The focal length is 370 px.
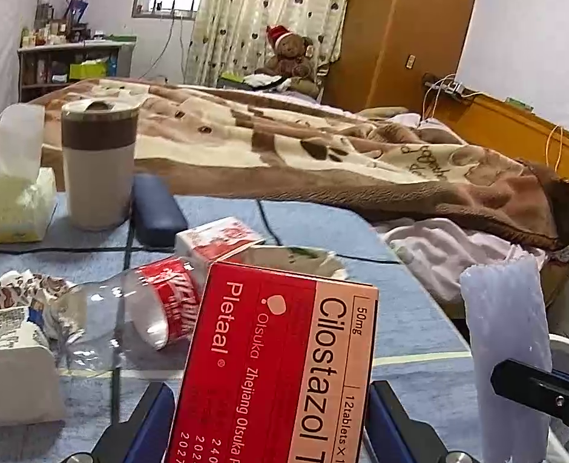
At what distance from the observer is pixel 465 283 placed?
0.569 ft

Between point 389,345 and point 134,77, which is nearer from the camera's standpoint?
point 389,345

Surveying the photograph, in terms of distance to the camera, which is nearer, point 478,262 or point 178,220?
point 178,220

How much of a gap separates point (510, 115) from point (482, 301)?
1.819m

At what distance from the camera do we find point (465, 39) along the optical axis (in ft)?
6.422

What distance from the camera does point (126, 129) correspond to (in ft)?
1.153

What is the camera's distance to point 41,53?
72.10 inches

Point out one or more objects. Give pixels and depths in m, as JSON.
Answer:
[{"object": "red Cilostazol tablet box", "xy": [269, 429], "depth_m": 0.098}, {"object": "yoghurt cup", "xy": [11, 370], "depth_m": 0.150}, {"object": "red label", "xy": [176, 293], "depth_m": 0.237}, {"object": "dark blue case", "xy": [157, 217], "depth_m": 0.379}, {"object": "bed", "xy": [305, 151], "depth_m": 0.987}, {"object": "brown-banded cup", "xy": [98, 168], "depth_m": 0.345}]

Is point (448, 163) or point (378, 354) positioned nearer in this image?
point (378, 354)

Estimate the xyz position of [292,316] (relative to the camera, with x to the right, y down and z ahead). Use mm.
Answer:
(3, 27, 118)

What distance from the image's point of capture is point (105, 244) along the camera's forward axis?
0.353m

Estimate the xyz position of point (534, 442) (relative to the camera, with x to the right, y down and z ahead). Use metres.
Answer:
(0.130, 0.099, 0.134)

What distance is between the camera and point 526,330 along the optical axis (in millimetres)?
150

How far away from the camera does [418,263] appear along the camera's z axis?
692 millimetres

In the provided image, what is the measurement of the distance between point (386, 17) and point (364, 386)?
2.281m

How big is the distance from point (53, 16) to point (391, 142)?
2.423 meters

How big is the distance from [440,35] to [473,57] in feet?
0.779

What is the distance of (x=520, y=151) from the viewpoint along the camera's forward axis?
1.454 m
